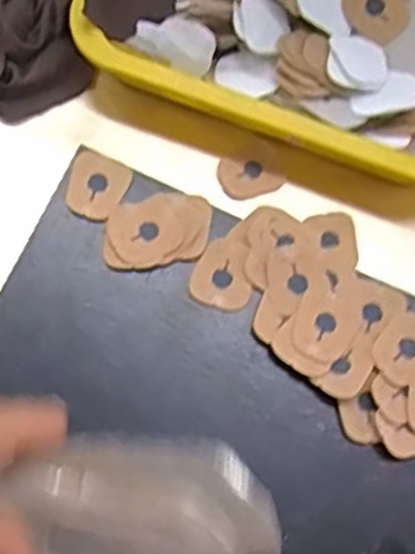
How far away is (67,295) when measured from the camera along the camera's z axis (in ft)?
1.383

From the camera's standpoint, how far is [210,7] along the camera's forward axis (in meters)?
0.471

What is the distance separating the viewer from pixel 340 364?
414 millimetres

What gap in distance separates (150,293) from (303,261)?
0.286ft

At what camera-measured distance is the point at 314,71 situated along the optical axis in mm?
457

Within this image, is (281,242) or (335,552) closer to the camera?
(335,552)

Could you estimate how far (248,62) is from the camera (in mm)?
476

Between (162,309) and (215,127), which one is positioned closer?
(162,309)

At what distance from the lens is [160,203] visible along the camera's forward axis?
439 millimetres

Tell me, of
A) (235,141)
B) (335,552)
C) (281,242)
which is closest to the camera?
(335,552)

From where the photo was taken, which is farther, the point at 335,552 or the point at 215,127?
the point at 215,127

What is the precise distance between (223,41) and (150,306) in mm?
168

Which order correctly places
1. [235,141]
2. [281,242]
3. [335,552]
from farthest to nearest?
[235,141] > [281,242] > [335,552]

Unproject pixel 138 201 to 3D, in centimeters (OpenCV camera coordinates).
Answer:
(-4.0, -4.2, 43.9)

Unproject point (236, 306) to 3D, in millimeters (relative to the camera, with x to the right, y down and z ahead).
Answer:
(16, 17, 426)

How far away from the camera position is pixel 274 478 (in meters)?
0.401

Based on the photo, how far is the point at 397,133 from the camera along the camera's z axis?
466 millimetres

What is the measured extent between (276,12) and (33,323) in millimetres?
229

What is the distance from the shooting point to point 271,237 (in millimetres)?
434

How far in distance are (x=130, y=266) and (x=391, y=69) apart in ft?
0.626

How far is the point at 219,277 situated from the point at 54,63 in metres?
0.172

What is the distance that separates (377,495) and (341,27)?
0.272 meters

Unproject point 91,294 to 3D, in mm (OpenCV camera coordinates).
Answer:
(-65, 10, 423)
